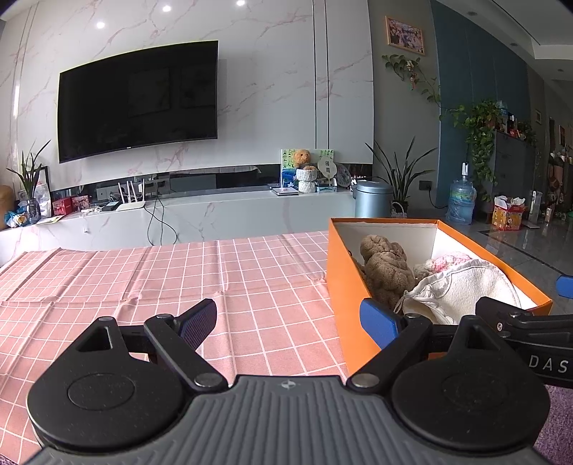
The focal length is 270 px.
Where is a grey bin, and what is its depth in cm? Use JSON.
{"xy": [372, 199], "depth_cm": 156.6}
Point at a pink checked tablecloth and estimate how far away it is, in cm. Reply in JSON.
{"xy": [143, 279], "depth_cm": 46.9}
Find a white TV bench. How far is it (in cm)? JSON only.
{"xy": [215, 211], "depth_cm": 158.7}
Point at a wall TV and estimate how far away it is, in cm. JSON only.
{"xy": [140, 100], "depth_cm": 136.6}
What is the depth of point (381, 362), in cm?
6.6
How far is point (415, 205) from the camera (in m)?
2.228
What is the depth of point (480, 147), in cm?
197.7
